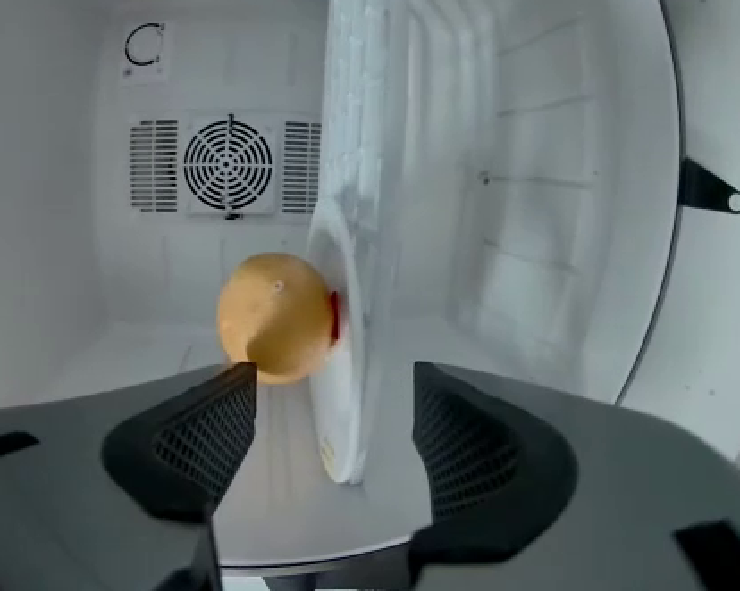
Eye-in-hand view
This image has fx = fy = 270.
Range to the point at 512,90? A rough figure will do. 0.19 m
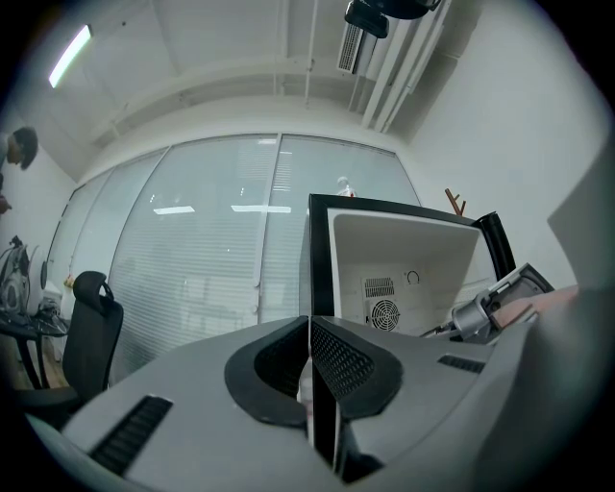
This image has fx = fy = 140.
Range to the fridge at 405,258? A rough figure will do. 0.34 m
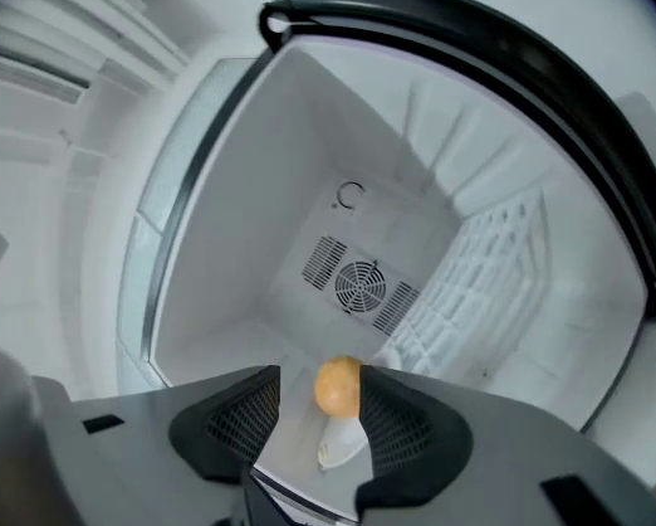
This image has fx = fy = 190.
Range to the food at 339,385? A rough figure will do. 0.17 m
